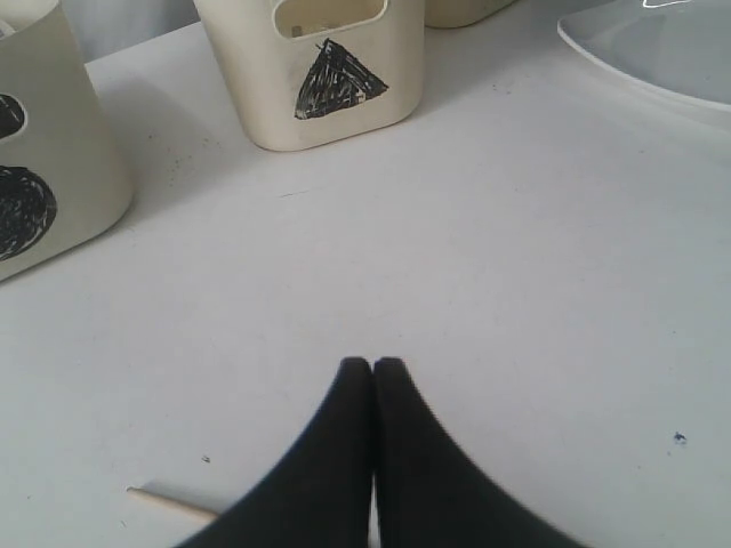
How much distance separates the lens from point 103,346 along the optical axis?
321mm

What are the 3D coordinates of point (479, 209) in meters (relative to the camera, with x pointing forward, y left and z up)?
(0.372, -0.077, 0.026)

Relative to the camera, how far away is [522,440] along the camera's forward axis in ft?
0.803

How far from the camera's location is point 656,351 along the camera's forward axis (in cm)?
27.1

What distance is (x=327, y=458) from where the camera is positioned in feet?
0.258

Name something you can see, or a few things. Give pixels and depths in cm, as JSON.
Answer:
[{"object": "triangle bin", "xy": [344, 80], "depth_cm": 42.3}]

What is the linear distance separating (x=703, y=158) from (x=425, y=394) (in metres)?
0.264

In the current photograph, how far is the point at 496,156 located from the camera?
1.373 feet

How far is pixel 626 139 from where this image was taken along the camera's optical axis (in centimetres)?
41.2

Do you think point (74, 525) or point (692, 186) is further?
point (692, 186)

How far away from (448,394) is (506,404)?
0.027 m

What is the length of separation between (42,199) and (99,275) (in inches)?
2.30

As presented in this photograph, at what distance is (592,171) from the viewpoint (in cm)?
38.8

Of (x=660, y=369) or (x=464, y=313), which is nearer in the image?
(x=660, y=369)

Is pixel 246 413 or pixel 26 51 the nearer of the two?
pixel 246 413

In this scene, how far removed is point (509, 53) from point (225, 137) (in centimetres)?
28.7

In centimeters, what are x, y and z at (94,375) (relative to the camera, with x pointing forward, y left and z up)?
(30.6, 14.5, -6.8)

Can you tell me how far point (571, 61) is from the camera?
1.715ft
